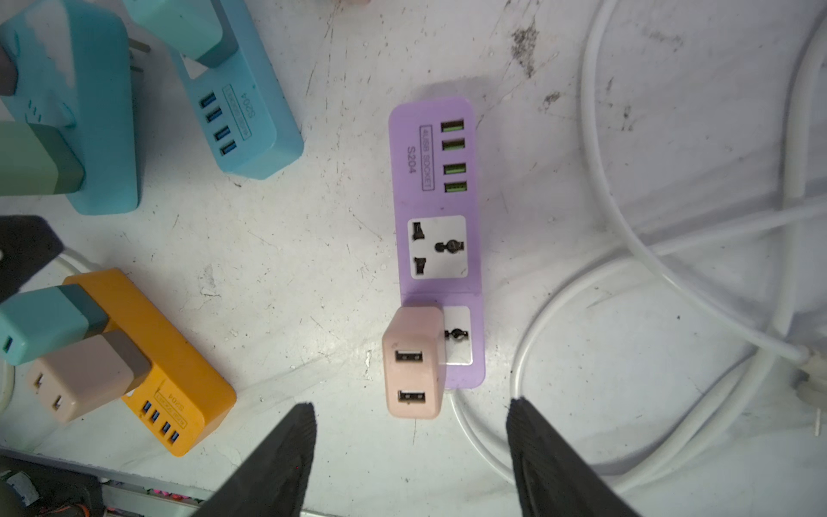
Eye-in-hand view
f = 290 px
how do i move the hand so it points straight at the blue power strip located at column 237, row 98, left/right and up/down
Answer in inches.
left by 4.2 / up by 3.3
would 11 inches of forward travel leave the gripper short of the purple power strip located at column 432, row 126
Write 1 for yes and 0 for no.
0
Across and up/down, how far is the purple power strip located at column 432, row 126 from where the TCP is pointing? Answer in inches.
right by 0.6 / up by 2.8
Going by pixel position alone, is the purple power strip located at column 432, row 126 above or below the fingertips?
above
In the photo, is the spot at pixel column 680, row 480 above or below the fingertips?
below
